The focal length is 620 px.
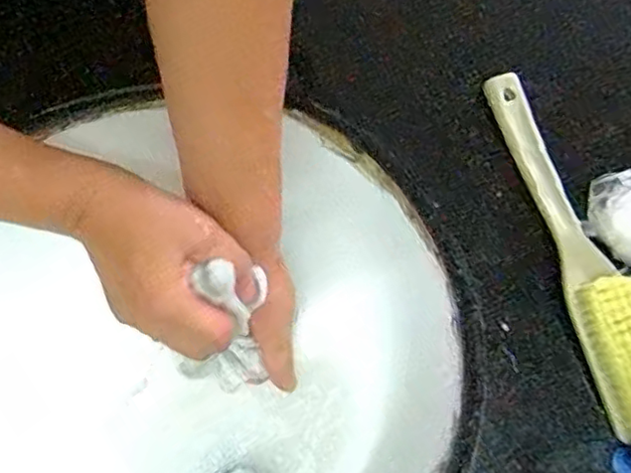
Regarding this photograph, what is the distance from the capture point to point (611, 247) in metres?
0.377

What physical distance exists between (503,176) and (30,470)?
26.51 inches

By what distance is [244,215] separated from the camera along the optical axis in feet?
1.247

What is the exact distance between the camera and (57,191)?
13.50 inches

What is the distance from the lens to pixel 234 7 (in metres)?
0.334

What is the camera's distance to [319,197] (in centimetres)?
50.1

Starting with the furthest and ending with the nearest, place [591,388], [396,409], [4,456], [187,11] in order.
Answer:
[4,456]
[396,409]
[591,388]
[187,11]

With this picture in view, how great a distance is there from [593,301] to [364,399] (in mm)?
205

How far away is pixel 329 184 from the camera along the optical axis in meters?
0.494

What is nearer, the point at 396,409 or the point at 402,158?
the point at 402,158

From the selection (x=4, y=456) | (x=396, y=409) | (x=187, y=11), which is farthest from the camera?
(x=4, y=456)

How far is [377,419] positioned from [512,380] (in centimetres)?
14.5

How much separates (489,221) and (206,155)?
0.183 m

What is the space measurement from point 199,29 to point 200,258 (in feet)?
0.432

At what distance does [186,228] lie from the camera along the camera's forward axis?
0.357m

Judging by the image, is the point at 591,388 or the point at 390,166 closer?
the point at 591,388

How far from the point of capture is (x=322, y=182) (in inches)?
19.54

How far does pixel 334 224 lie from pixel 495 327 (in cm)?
16.2

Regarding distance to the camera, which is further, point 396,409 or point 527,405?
point 396,409

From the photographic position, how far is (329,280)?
0.510 meters

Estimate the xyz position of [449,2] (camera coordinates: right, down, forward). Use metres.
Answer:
(0.098, -0.172, 0.448)

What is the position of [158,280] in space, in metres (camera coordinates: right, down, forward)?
(-0.089, 0.024, 0.347)

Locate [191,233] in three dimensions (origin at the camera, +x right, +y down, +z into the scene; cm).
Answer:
(-7.2, -0.3, 35.7)
